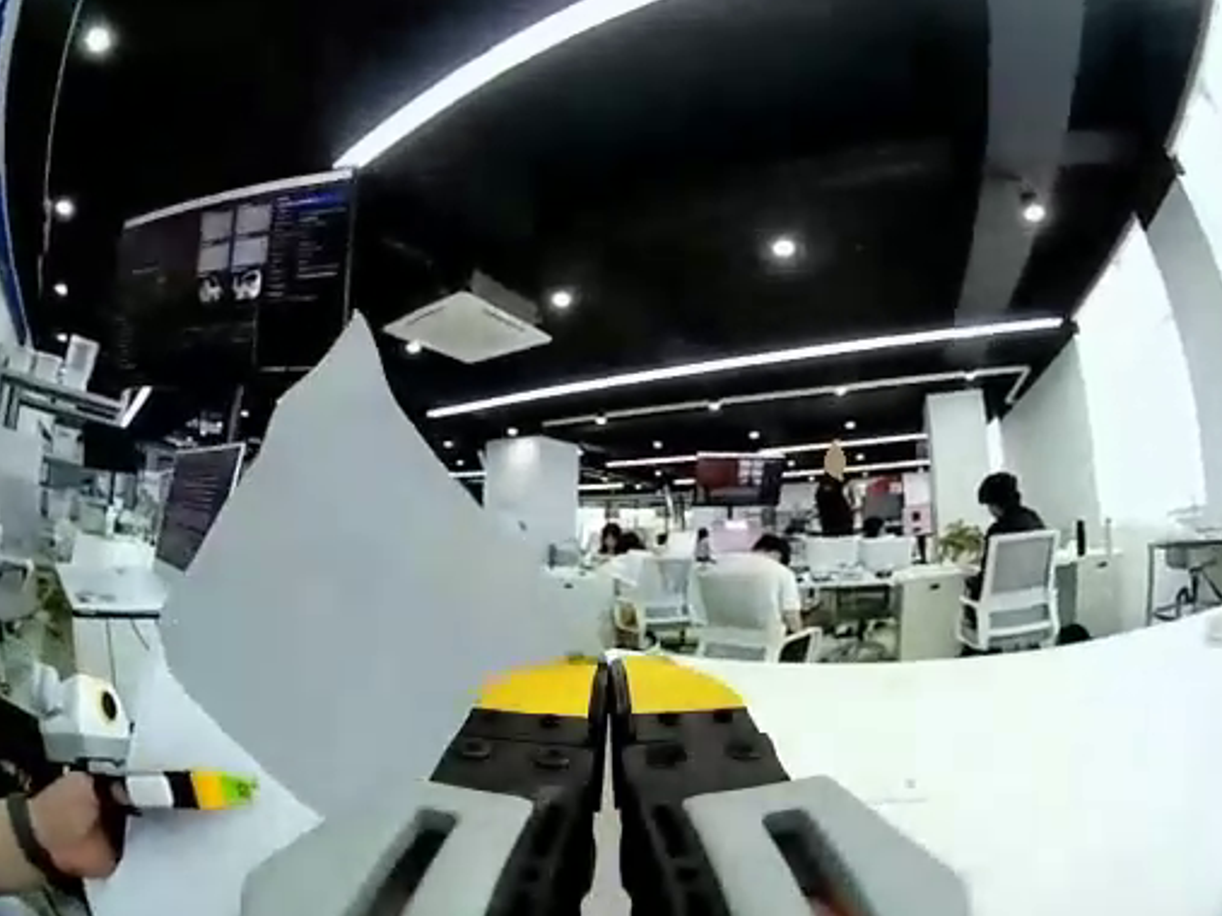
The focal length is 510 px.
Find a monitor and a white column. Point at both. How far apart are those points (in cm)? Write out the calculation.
Monitor: at (230, 280), depth ~ 66.6 cm
White column: at (536, 471), depth ~ 547.5 cm
Offset across the image ~ 71.3 cm
Depth offset = 547.5 - 66.6 = 480.9 cm
Distance = sqrt(offset across the image**2 + depth offset**2) = sqrt(71.3**2 + 480.9**2) = 486.2 cm
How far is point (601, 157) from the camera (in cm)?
241.0
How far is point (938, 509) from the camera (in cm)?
467.0
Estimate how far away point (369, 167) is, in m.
1.880
